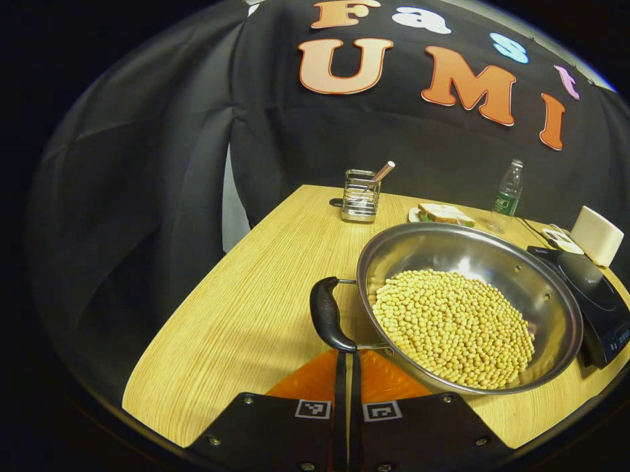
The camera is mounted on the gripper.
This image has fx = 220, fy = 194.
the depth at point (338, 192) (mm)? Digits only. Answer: 631
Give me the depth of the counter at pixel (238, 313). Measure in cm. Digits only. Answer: 22.2
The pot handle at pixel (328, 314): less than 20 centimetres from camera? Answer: yes
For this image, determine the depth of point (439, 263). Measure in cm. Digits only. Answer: 28.4
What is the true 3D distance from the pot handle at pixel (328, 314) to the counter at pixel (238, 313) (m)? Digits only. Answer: 0.136
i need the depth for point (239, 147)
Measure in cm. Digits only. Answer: 69.0
